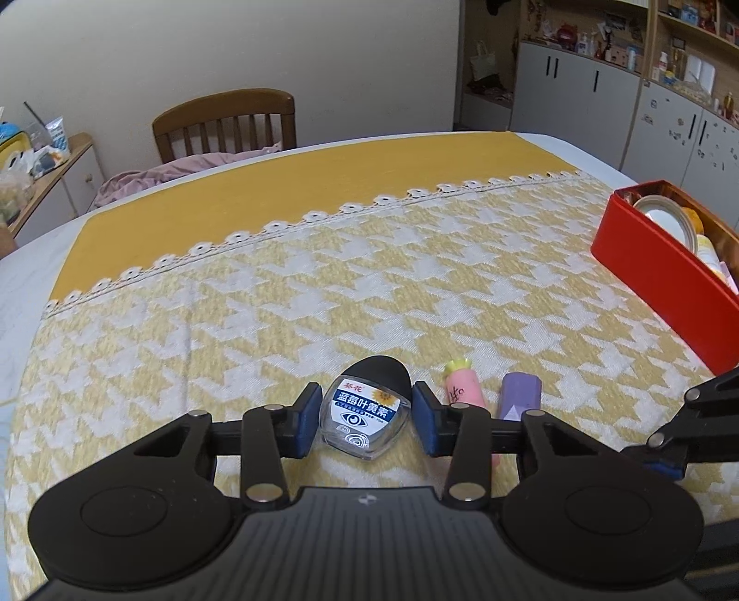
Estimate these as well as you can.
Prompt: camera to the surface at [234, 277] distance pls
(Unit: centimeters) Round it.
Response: about 24 cm

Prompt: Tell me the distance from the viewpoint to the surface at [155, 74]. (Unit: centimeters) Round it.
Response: about 68 cm

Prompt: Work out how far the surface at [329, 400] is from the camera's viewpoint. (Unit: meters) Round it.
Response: about 0.15 m

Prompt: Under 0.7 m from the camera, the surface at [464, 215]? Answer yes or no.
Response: yes

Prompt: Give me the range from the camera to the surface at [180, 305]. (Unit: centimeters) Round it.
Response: about 22 cm

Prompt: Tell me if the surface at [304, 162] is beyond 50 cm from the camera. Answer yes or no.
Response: no

